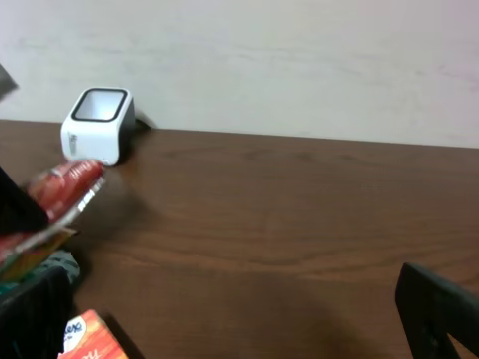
In a depth image where larger numbers mean farther from the camera, which would have the smaller value, the packet seen at <62, 187> or the scanner seen at <96, 122>?
A. the packet
B. the scanner
Answer: A
Say the scanner seen at <96, 122> is blown rightward. Does it drift toward the middle or the edge of the image?
A. the middle
B. the edge
Answer: A
Were the photo reflected across its horizontal midline, where would the scanner seen at <96, 122> end up, left or right?
A. right
B. left
Answer: B
